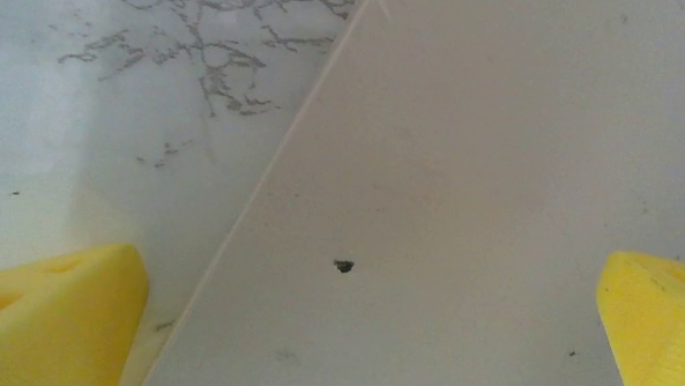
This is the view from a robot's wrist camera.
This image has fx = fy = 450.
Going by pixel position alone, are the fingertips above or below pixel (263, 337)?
above
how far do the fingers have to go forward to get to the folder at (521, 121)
roughly 43 millimeters
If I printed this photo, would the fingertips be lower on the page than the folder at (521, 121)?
yes
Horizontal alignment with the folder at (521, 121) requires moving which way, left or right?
right
